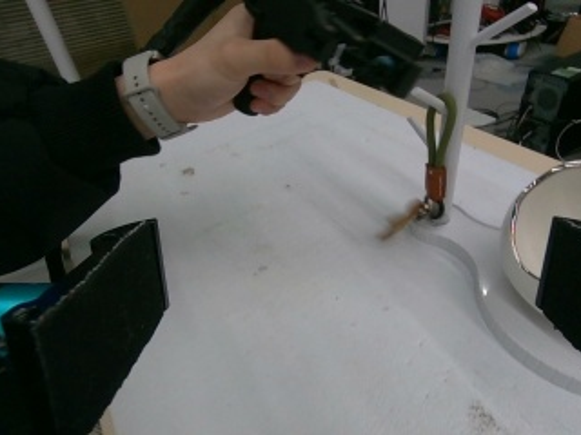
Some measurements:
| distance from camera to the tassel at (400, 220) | 42.3 centimeters |
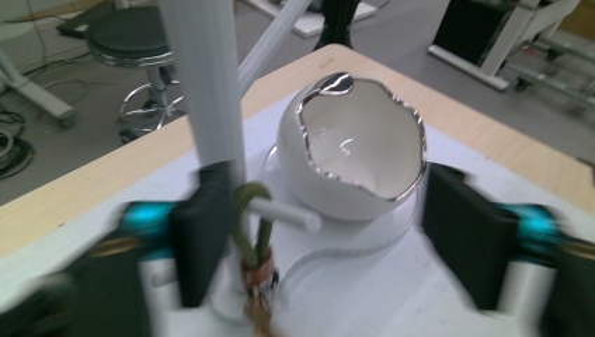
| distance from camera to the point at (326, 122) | 29.4 centimeters |
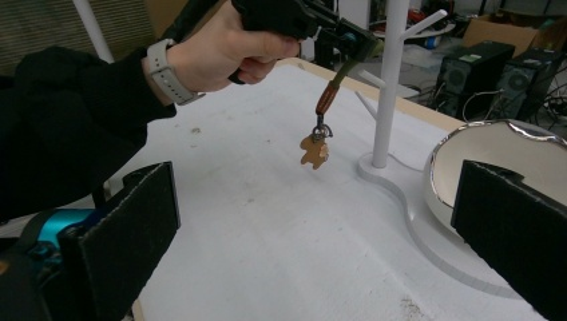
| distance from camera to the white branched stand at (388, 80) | 33.3 centimeters |
